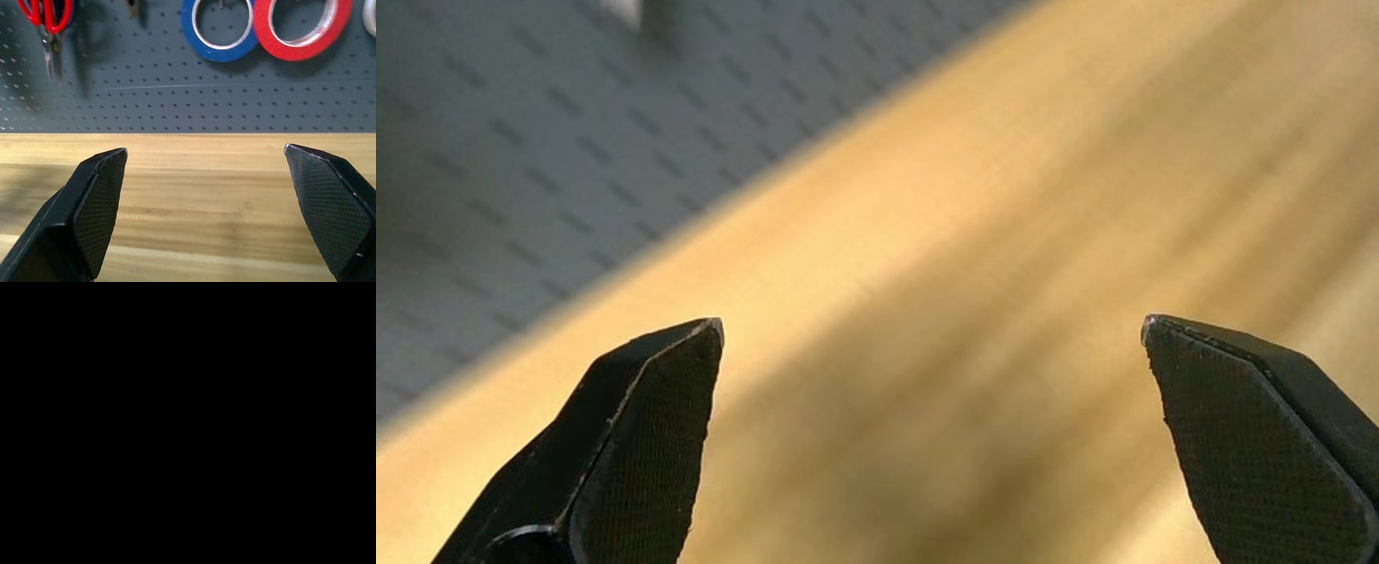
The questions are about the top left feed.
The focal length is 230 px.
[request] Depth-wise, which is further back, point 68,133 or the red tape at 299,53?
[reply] Looks like point 68,133.
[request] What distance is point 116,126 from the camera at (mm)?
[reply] It's about 485 millimetres away.
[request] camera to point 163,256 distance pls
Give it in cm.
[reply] Around 25.2 centimetres.
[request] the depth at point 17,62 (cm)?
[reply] Roughly 43.4 centimetres.
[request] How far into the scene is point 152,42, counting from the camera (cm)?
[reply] The depth is 36.9 centimetres.
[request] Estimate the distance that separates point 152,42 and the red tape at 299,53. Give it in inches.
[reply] It comes to 8.6 inches.
